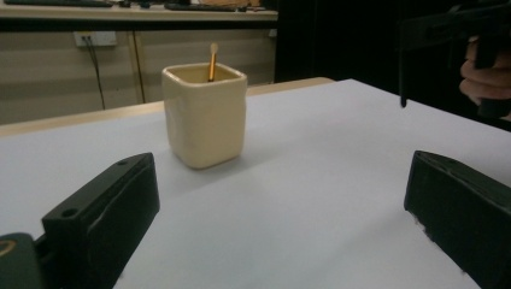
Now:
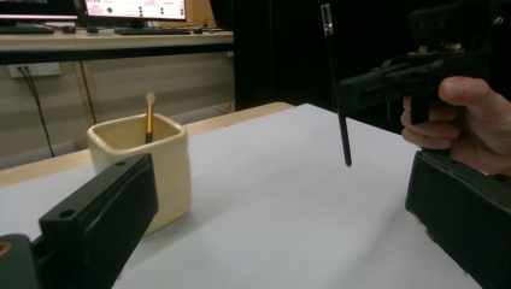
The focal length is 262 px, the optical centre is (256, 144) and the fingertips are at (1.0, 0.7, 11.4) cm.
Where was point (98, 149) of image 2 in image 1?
[172, 83]
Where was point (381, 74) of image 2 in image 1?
[450, 13]
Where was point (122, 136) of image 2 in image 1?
[190, 77]
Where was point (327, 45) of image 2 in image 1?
out of view
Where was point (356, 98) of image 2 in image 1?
[421, 33]
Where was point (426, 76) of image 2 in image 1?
[499, 13]
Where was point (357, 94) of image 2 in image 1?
[423, 29]
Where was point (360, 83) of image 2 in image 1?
[427, 20]
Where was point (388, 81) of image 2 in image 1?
[457, 18]
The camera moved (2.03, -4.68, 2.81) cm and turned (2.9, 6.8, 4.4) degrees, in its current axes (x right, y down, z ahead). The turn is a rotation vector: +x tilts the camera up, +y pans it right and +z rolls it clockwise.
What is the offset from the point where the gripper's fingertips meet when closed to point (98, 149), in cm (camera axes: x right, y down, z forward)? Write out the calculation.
Match in image 1: (172, 83)
Lens distortion: small
With the camera's turn undone = (172, 83) rotated by (-2.9, -6.8, -4.4) degrees = (133, 102)
Shift in y = 102 − 149 = -47 px
Pixels from centre = 102 − 144 = -42 px
Depth = (focal length × move down − pixels from centre × move ahead) ÷ shift = (262 × (-4.68) − (-42) × 2.81) ÷ (-47) = (-1226.16 − (-118.02)) ÷ (-47) = -1108.14 ÷ (-47) = 23.6 cm
Right of the camera = (x − centre x) × depth ÷ focal length = (98 − 256) × 23.6 ÷ 262 = -14.2 cm
Down from the camera = (y − centre y) × depth ÷ focal length = (149 − 144) × 23.6 ÷ 262 = 0.5 cm
Offset = (right, down, depth) − fingertips = (-14.2, 0.5, 23.6) − (1.0, 0.7, 11.4) = (-15.2, -0.2, 12.2) cm
Would the fingertips close on that exact spot? no
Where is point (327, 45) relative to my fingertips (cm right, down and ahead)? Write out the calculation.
Match in image 1: out of view, so can't triangulate
Estimated depth ≈ 19.4 cm
Right of the camera = (x − centre x) × depth ÷ focal length = (327 − 256) × 19.4 ÷ 262 = 5.3 cm
Down from the camera = (y − centre y) × depth ÷ focal length = (45 − 144) × 19.4 ÷ 262 = -7.3 cm
Offset = (right, down, depth) − fingertips = (5.3, -7.3, 19.4) − (1.0, 0.7, 11.4) = (4.3, -8.0, 8.0) cm
Would the fingertips close on that exact spot? no
